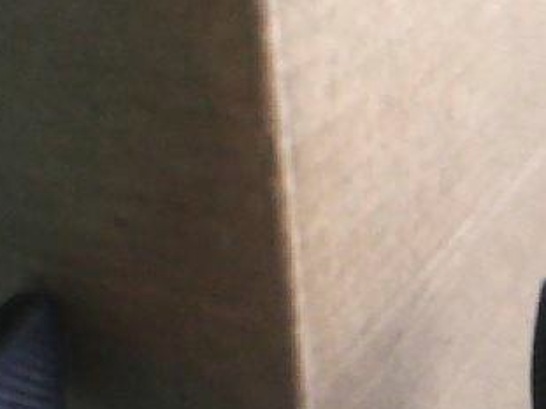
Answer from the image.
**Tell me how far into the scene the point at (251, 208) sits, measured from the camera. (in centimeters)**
It's 9.8 cm away.

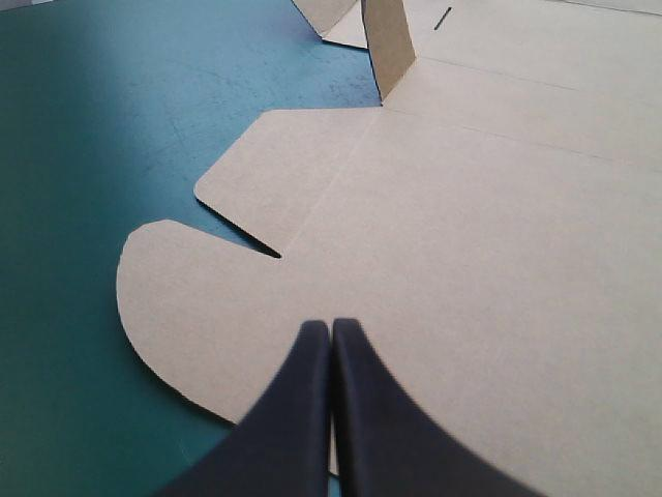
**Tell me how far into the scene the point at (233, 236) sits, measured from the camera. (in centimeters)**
It's 34.1 cm away.

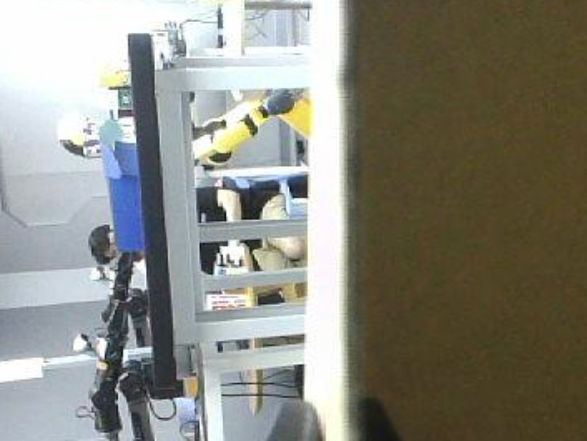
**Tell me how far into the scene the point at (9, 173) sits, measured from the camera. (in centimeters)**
It's 479.9 cm away.

